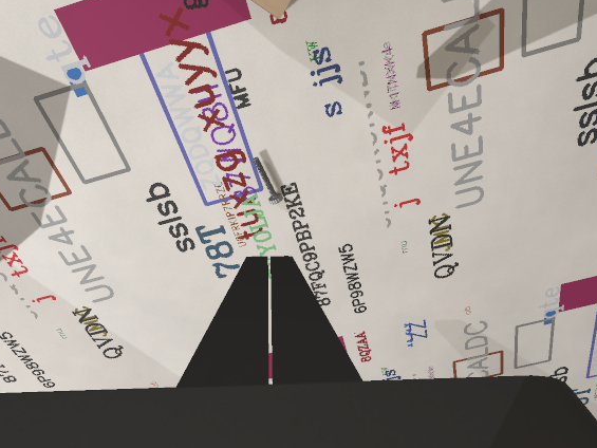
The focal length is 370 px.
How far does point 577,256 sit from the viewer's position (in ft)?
0.736

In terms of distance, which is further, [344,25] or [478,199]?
[478,199]

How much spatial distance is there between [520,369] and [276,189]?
0.222m

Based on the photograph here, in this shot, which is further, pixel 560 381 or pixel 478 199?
pixel 478 199

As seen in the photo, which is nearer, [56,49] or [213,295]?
[56,49]

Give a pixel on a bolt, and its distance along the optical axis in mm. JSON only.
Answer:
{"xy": [275, 196], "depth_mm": 185}

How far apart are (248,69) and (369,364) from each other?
202 millimetres

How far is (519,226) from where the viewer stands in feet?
0.692

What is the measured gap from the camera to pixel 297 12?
150 millimetres

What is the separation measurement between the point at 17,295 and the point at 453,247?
9.82 inches

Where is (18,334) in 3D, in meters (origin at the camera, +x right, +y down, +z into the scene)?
(-0.170, 0.067, 0.223)

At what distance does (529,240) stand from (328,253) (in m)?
0.115

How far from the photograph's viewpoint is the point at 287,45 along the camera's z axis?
156 millimetres

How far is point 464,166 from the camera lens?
0.624 ft

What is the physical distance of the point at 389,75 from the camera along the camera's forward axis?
0.166 metres

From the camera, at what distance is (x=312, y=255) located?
21.0cm

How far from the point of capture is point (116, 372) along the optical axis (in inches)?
9.64

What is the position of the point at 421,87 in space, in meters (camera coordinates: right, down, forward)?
(0.055, -0.062, 0.169)
